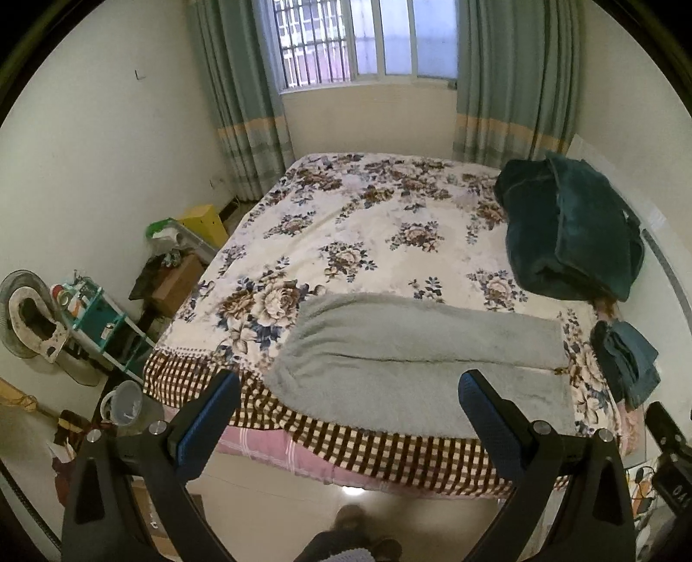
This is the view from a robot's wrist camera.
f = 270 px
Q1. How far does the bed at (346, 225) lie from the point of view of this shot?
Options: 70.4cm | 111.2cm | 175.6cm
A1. 111.2cm

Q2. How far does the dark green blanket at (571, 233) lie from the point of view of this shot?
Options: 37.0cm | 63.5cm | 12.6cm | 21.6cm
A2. 63.5cm

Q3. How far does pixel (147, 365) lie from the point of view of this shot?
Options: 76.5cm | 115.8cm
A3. 76.5cm

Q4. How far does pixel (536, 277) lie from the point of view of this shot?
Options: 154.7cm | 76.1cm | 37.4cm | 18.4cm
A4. 76.1cm

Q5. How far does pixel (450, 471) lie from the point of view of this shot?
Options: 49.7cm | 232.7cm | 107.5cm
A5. 49.7cm

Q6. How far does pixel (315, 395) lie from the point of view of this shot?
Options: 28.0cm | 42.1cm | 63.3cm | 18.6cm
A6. 63.3cm

